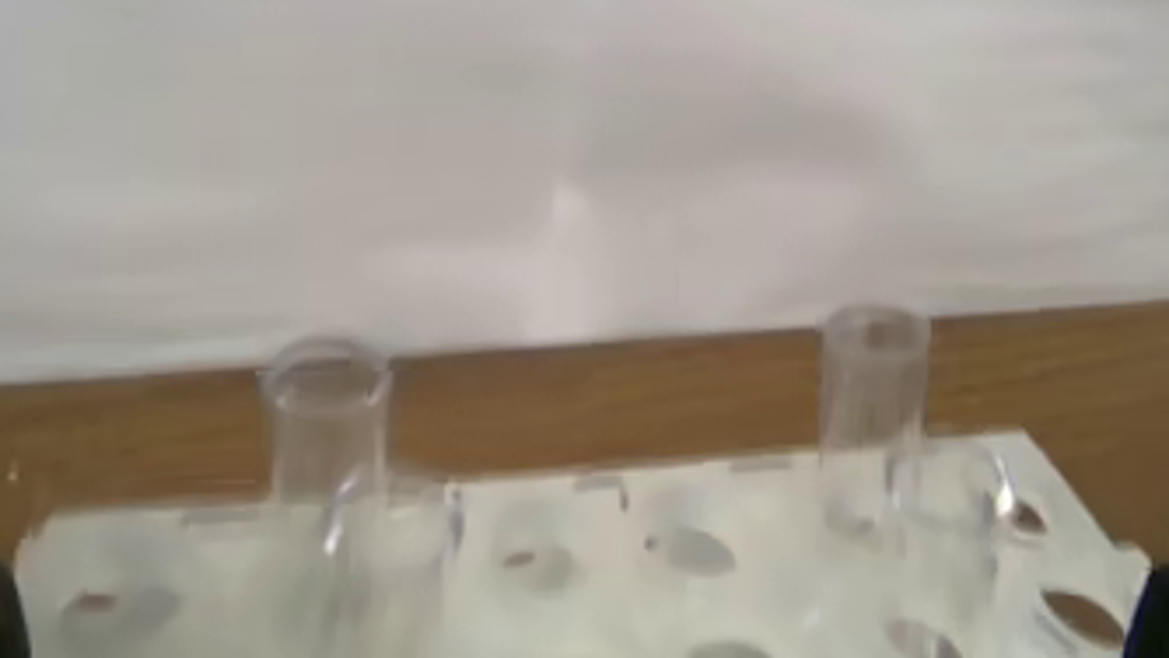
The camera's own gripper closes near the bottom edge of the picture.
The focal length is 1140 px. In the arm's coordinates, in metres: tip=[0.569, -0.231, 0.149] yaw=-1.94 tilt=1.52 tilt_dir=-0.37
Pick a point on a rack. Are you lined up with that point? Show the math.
Rack: at (593, 635)
Going straight down, the gripper lands: below the picture
Gap right in the picture ≈ 0.008 m
Gap up in the picture ≈ 0.054 m
Picture right, in the arm's axes = (cos(yaw), sin(yaw)) = (cos(-1.94), sin(-1.94)) = (-0.361, -0.933)
Picture up, in the arm's axes = (-sin(yaw), cos(yaw)) = (0.933, -0.361)
Move = gap right × picture right + gap up × picture up = 0.008 × (-0.361, -0.933) + 0.054 × (0.933, -0.361) = (0.047, -0.027) m
New position = tip + move = (0.569, -0.231) + (0.047, -0.027) = (0.616, -0.258) m
Distance to move = √(0.047² + (-0.027)²) = 0.054 m
Lined up (within 0.02 m)? 0.054 ≥ 0.02, so no
